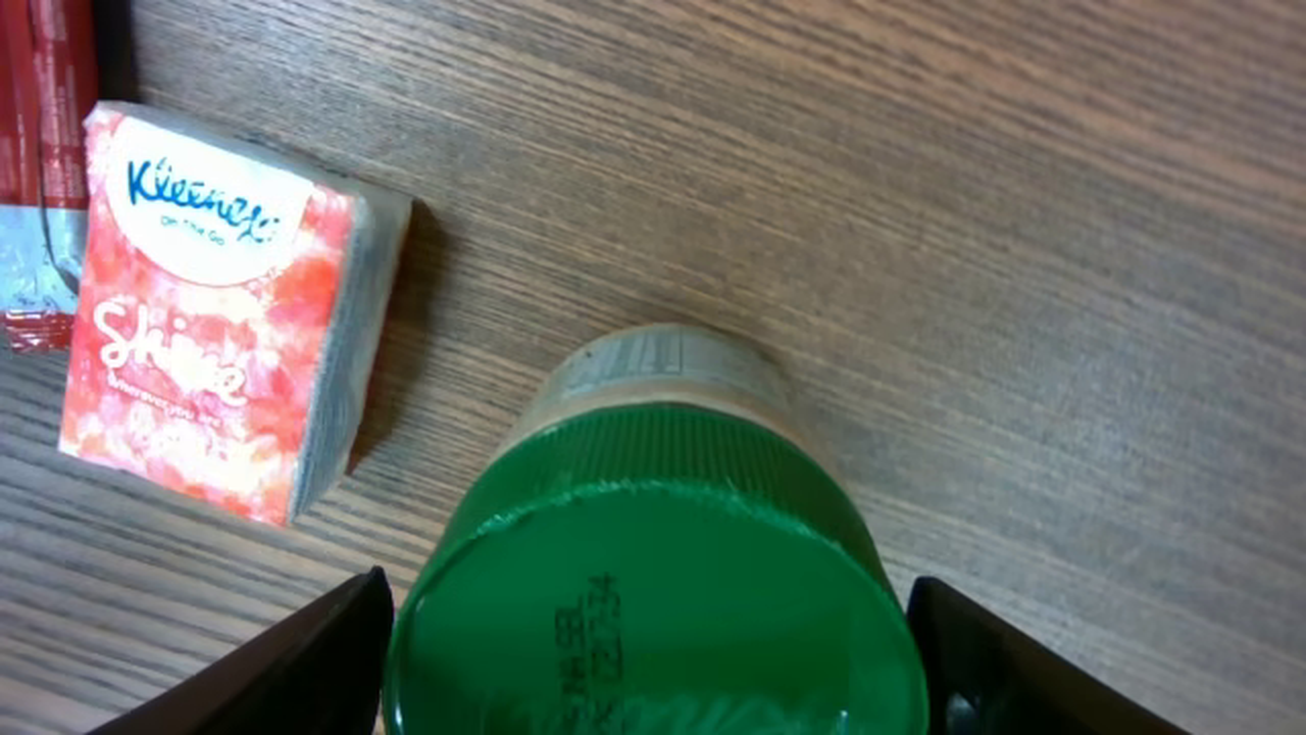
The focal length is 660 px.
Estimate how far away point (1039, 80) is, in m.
0.13
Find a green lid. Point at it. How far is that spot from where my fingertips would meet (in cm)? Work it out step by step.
Where the fingertips would meet: at (645, 609), depth: about 9.5 cm
Green lid: at (649, 595), depth: about 7.5 cm
Forward = object depth - fingertip depth = 7.5 - 9.5 = -2.0 cm
Right of the fingertips: about 0.1 cm
Down from the fingertips: about -0.9 cm
Distance = sqrt(forward^2 + right^2 + down^2) = sqrt((-2.0)^2 + 0.1^2 + (-0.9)^2) = 2.2 cm
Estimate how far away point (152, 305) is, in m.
0.13
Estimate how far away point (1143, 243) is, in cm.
14.1
